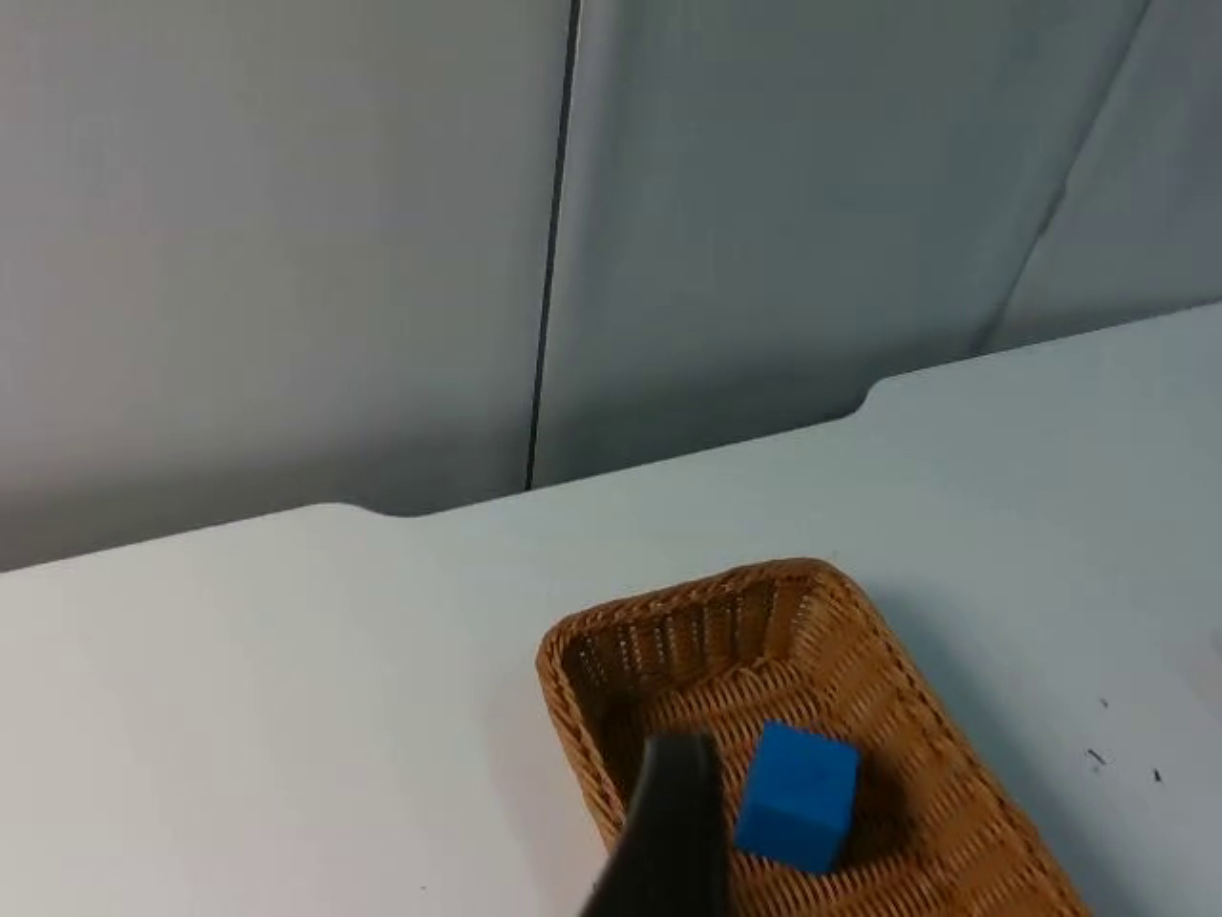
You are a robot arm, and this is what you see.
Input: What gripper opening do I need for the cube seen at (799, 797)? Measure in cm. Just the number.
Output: 5.2
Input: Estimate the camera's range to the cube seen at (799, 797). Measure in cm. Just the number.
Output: 57.2
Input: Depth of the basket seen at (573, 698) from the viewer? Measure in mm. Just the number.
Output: 595
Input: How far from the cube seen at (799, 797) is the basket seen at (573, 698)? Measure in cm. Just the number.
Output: 12.1
